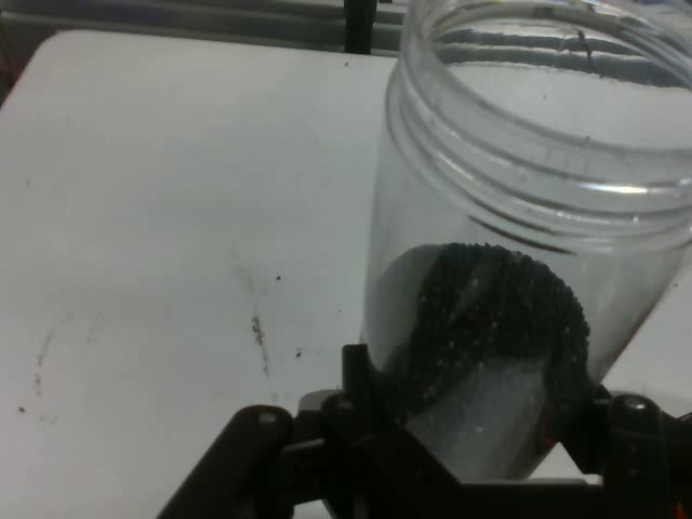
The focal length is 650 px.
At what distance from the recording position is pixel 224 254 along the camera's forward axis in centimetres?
41.6

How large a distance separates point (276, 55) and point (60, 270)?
0.248 meters

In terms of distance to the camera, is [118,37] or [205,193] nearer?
[205,193]

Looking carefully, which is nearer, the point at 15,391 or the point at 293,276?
the point at 15,391

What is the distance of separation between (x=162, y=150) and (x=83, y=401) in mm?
194

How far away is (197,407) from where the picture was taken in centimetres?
35.2

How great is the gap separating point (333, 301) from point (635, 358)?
17.8cm

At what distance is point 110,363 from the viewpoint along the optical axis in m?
0.366

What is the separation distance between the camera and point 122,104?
1.629ft

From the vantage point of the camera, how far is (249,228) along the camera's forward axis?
42.9 cm

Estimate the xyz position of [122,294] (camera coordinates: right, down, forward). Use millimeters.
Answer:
(-134, 21, 395)

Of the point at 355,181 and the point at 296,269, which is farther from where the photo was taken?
the point at 355,181

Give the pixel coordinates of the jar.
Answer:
[519,227]

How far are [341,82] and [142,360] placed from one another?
27.3cm

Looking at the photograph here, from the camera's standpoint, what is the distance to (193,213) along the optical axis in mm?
436

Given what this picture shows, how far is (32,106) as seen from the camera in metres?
0.488

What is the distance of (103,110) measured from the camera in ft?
1.611

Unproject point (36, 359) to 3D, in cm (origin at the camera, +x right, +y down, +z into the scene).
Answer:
(-17.2, 5.6, 36.7)
